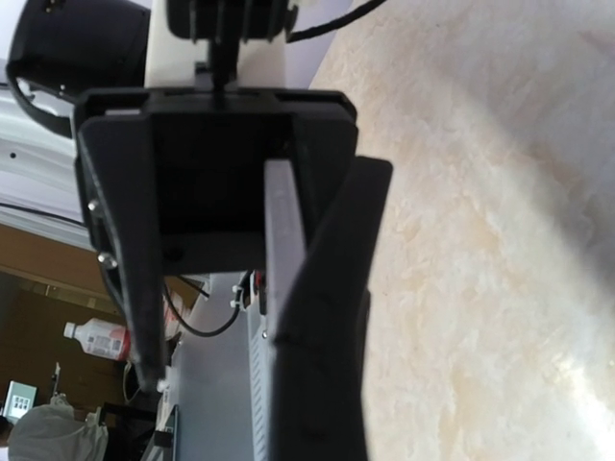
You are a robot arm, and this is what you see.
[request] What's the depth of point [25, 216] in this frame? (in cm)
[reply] ~75.0 cm
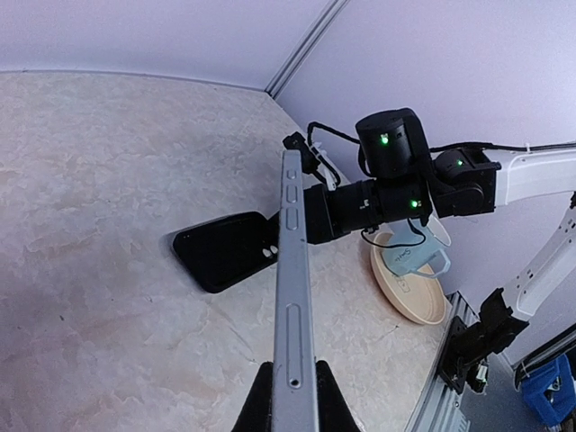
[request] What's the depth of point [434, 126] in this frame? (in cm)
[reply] ~65.5 cm
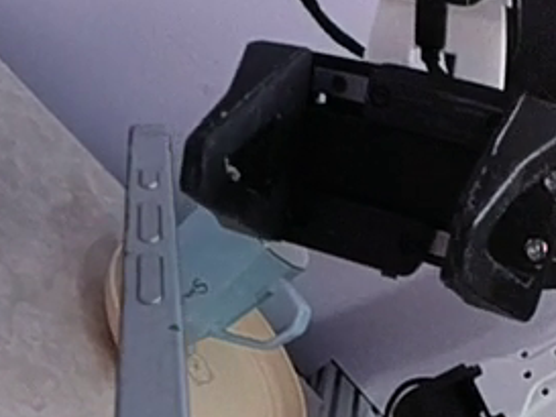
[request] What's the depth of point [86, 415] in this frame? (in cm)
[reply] ~39.6 cm
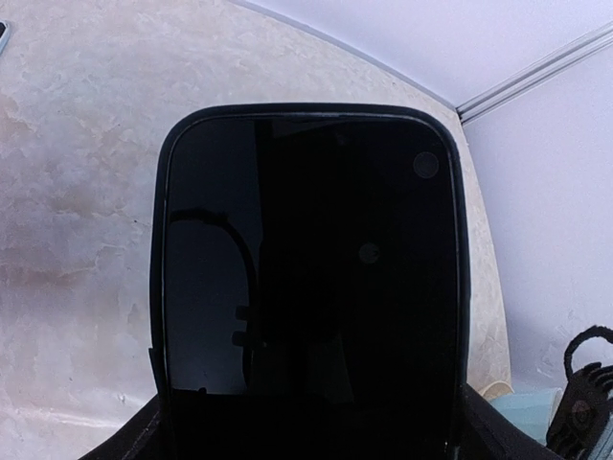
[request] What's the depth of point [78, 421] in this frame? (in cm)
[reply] ~15.4 cm
